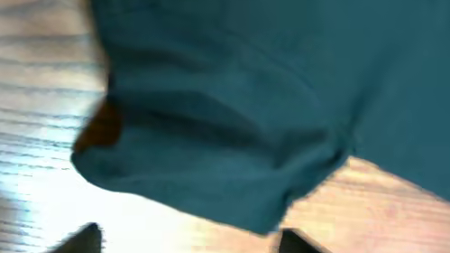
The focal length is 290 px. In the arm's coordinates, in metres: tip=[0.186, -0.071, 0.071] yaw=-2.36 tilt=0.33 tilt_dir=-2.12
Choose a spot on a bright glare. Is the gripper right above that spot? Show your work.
Bright glare: pixel (38, 208)
Spot straight below the gripper: (145, 142)
Error right in the picture ≈ -0.062 m
Error up in the picture ≈ -0.034 m
Picture right, in the arm's axes = (cos(yaw), sin(yaw)) = (cos(-2.36), sin(-2.36)) = (-0.710, -0.704)
Picture up, in the arm's axes = (-sin(yaw), cos(yaw)) = (0.704, -0.710)
Move = error right × picture right + error up × picture up = -0.062 × (-0.710, -0.704) + (-0.034) × (0.704, -0.710) = (0.020, 0.068) m
New position = tip + move = (0.186, -0.071) + (0.020, 0.068) = (0.206, -0.003) m
Length of the move = √(0.020² + 0.068²) = 0.071 m
Lined up (within 0.02 m)? 0.071 ≥ 0.02, so no
